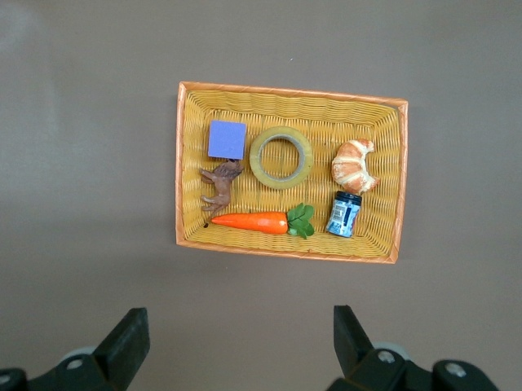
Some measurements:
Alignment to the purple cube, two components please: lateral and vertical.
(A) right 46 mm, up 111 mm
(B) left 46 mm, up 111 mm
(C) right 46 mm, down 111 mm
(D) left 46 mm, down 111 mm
B
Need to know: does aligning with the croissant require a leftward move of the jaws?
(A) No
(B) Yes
A
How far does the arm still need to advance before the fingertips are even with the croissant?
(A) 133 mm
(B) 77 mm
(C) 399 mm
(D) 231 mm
C
